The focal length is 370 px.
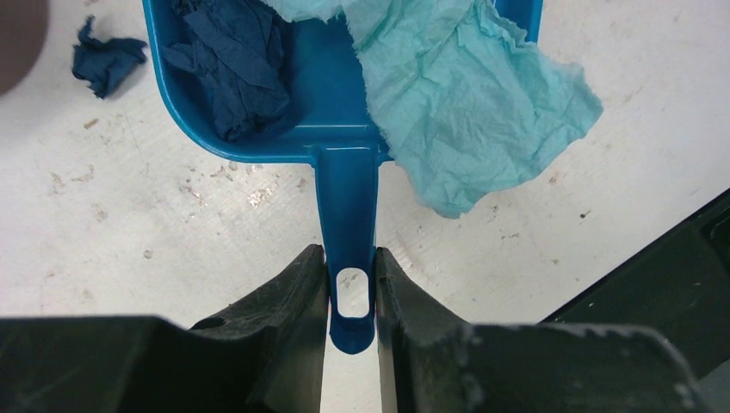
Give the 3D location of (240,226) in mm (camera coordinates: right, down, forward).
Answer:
(-99, 12, 300)

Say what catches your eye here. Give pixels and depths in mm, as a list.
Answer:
- large teal paper (466, 103): 103 mm
- bright blue dustpan (327, 95): 128 mm
- dark blue scrap (232, 70): 117 mm

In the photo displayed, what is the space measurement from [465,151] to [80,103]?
312mm

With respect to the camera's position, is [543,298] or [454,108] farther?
[543,298]

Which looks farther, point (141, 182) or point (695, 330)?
point (695, 330)

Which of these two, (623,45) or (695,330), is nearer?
(623,45)

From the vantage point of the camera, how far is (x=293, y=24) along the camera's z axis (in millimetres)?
123

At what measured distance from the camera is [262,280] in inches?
12.00

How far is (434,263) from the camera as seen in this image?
31.3 centimetres

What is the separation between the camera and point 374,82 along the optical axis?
103 mm

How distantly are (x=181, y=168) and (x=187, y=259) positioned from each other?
7.3 cm

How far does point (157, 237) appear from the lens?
296mm

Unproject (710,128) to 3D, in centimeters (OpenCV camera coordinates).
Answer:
(29.9, -7.1, 31.7)

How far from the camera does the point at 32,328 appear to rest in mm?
34

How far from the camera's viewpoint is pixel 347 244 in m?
0.127

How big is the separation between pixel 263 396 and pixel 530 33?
118 mm

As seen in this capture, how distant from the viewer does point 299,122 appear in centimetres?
13.0

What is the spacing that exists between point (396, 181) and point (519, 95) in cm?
20.3
